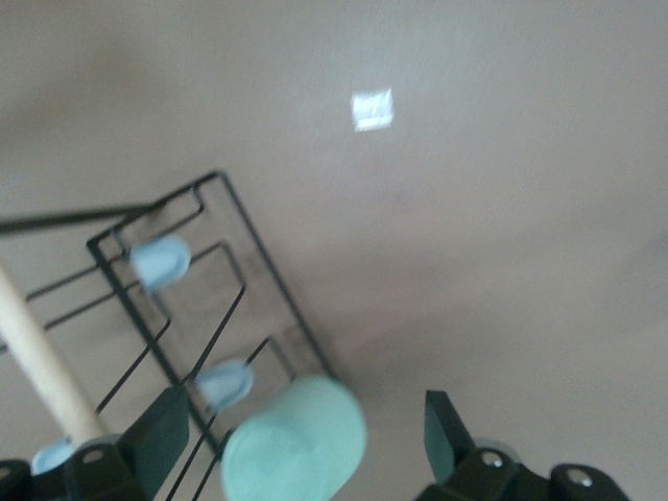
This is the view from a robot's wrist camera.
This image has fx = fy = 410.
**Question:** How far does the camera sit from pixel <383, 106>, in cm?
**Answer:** Close to 31.1 cm.

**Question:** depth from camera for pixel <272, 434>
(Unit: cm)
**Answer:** Maybe 21.2 cm.

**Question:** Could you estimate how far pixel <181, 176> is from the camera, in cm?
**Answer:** Depth: 32.9 cm.

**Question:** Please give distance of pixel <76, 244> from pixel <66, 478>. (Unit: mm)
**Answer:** My estimate is 297 mm.

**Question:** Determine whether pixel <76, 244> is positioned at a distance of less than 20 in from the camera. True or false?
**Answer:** true

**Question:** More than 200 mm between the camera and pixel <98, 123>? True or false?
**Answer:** true

